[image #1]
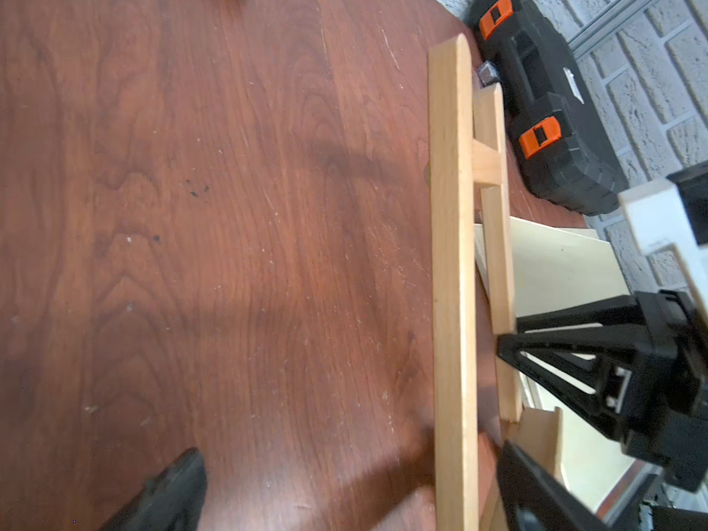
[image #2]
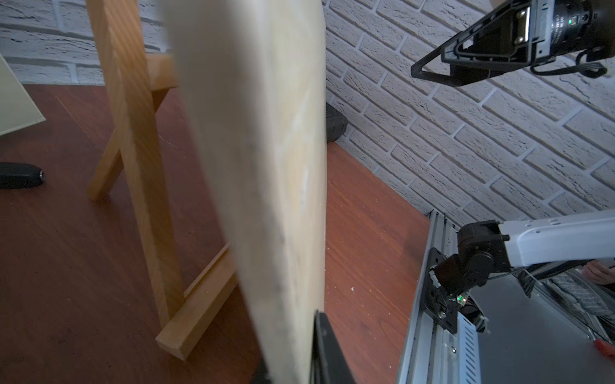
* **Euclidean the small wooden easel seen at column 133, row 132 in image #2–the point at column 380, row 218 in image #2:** 50.2 cm
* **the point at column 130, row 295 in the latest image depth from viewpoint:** 23.0 cm
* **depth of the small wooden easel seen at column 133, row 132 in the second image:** 13.4 cm
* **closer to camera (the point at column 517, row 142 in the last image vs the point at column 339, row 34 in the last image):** The point at column 517, row 142 in the last image
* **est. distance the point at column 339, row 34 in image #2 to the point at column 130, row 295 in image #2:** 80.1 cm
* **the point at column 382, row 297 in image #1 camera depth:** 24.1 cm
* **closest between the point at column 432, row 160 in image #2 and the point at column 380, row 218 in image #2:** The point at column 380, row 218 in image #2
